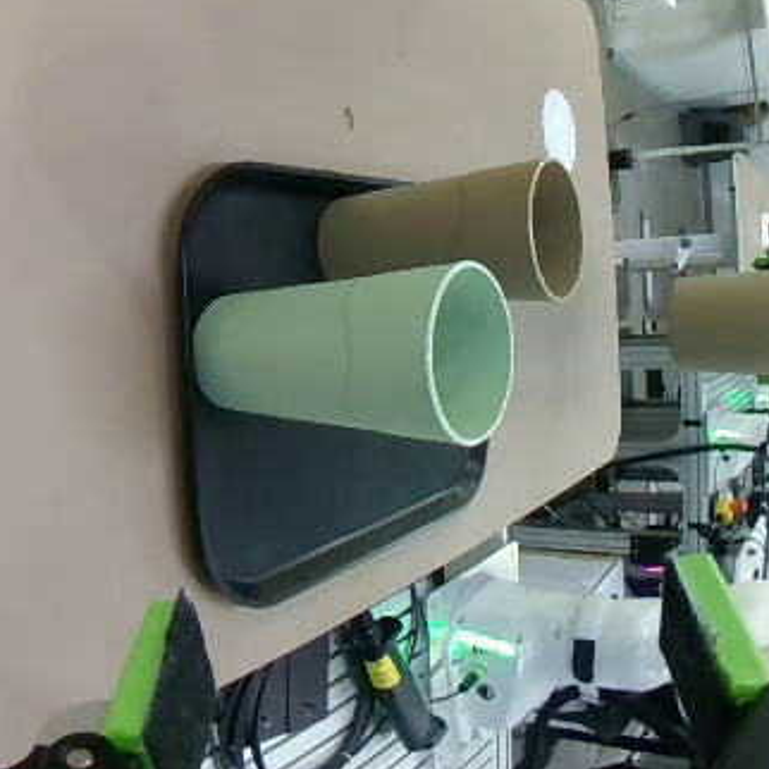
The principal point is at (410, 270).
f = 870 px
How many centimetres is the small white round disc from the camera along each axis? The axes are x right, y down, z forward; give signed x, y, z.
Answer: [16.5, -17.7, 95.6]
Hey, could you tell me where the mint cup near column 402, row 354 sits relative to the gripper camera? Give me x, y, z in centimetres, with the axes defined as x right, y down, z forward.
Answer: [-0.4, 3.9, 37.7]
